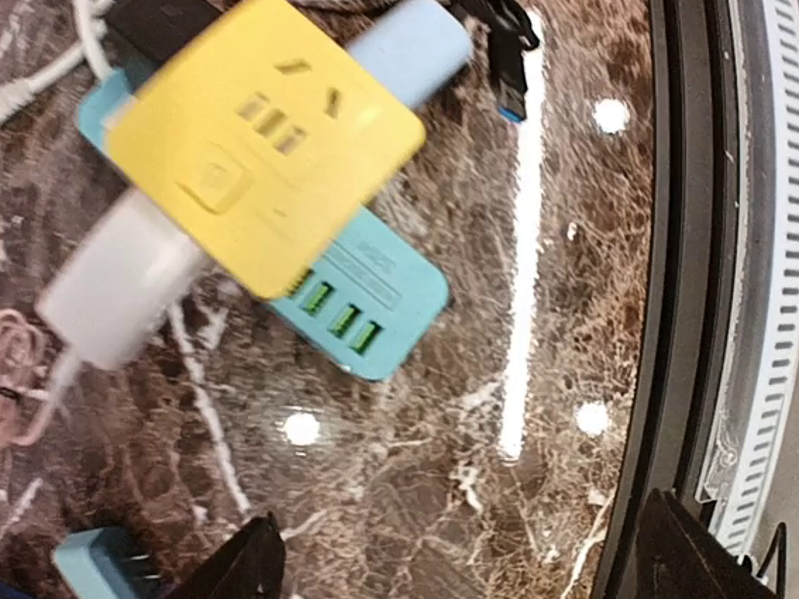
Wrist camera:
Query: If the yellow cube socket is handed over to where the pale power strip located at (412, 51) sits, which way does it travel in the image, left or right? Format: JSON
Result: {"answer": "right"}
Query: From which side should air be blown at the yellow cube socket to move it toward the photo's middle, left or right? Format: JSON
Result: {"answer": "left"}
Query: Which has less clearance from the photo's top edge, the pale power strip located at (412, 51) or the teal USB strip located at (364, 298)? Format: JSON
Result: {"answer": "the pale power strip"}
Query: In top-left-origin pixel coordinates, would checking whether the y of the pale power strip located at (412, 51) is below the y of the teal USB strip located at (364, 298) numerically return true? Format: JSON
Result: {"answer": "yes"}
